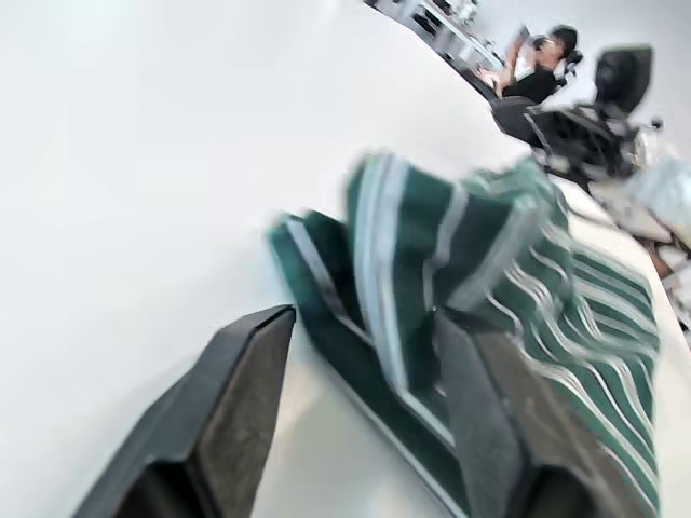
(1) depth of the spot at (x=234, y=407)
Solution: 6 centimeters
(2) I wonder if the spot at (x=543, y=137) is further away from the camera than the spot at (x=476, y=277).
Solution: yes
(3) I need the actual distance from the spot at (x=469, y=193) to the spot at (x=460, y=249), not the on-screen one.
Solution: 2 centimeters
